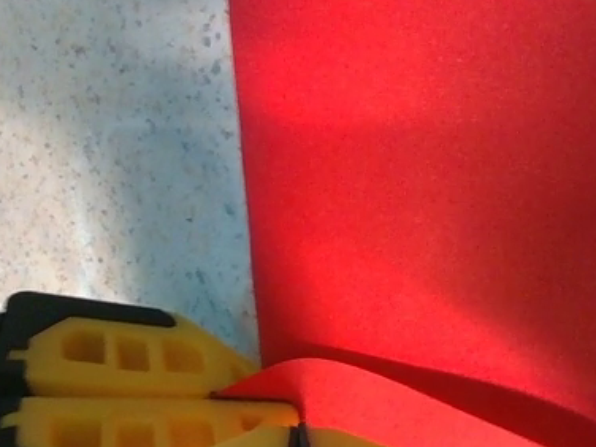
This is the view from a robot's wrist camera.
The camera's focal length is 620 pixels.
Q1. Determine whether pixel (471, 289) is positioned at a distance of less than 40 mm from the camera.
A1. no

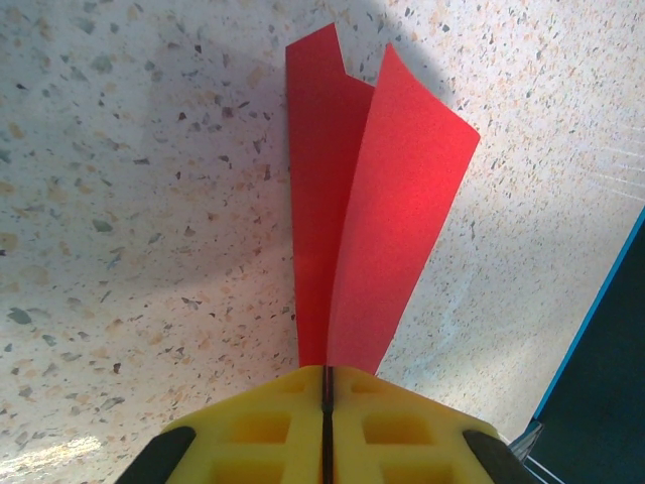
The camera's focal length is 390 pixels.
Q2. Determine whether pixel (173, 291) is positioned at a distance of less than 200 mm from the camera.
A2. yes

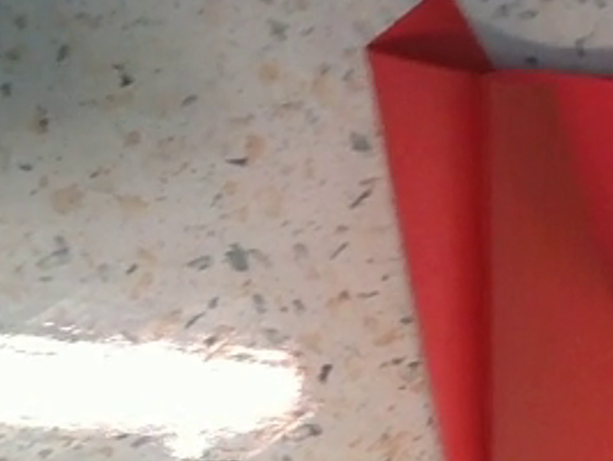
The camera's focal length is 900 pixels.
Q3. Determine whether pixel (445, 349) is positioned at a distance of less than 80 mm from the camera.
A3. no

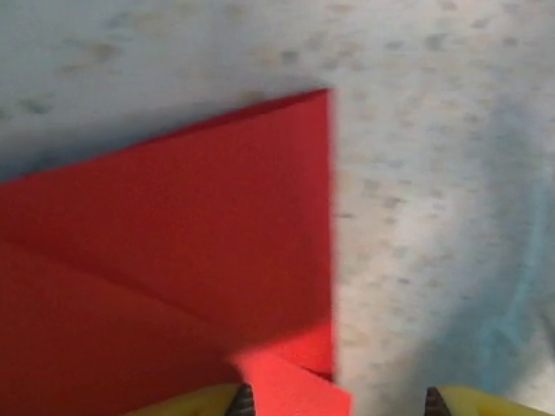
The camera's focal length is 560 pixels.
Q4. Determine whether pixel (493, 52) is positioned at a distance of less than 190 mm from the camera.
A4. yes

